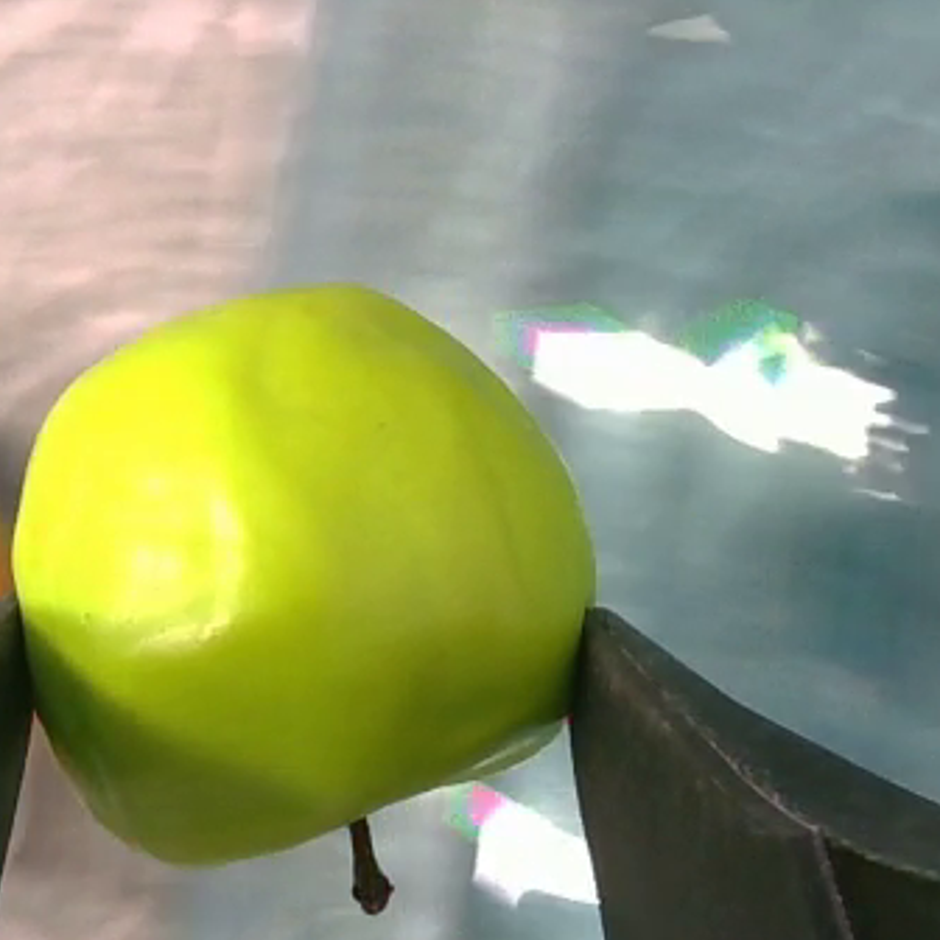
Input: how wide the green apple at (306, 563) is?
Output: 69 mm
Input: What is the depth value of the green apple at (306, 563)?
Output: 116 mm
